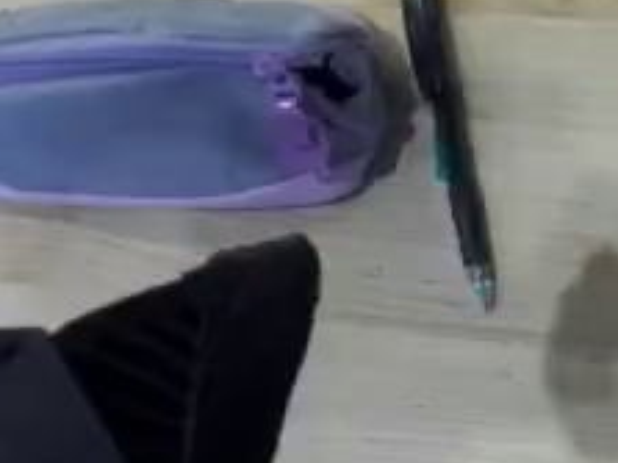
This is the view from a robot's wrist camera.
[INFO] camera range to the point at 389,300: 42.8 cm
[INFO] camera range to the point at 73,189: 44.8 cm
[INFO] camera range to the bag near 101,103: 38.8 cm
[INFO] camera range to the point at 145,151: 40.9 cm
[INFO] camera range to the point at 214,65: 36.7 cm
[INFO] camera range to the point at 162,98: 38.3 cm
